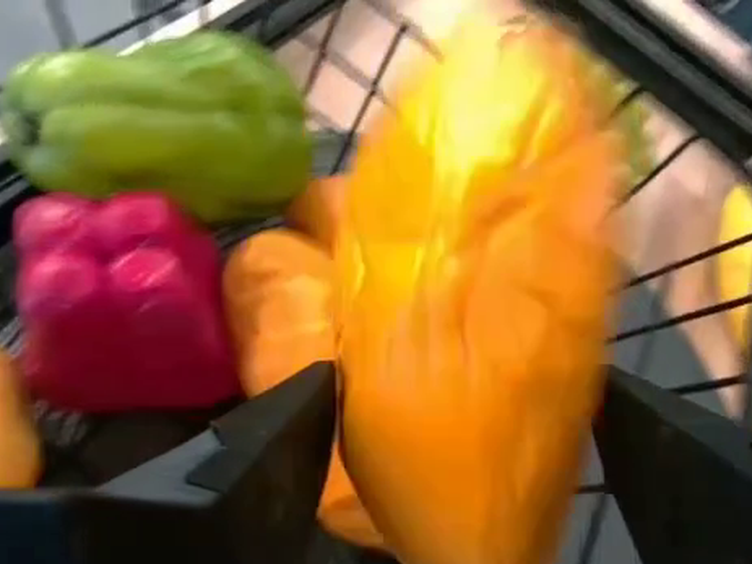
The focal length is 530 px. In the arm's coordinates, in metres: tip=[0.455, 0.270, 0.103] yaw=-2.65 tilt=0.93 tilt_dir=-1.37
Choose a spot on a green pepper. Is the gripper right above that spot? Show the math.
Green pepper: pixel (171, 119)
Going straight down, the gripper lands at: (474, 388)
Error right in the image ~ -0.078 m
Error up in the image ~ 0.081 m
Image right, in the arm's axes = (cos(yaw), sin(yaw)) = (cos(-2.65), sin(-2.65)) = (-0.882, -0.472)
Image up, in the arm's axes = (-sin(yaw), cos(yaw)) = (0.472, -0.882)
Move = error right * image right + error up * image up = -0.078 * (-0.882, -0.472) + 0.081 * (0.472, -0.882) = (0.107, -0.035) m
Target = tip + move = (0.455, 0.270) + (0.107, -0.035) = (0.562, 0.235) m
Distance to move = sqrt(0.107**2 + (-0.035)**2) = 0.113 m
Lined up (within 0.02 m)? 0.113 >= 0.02, so no
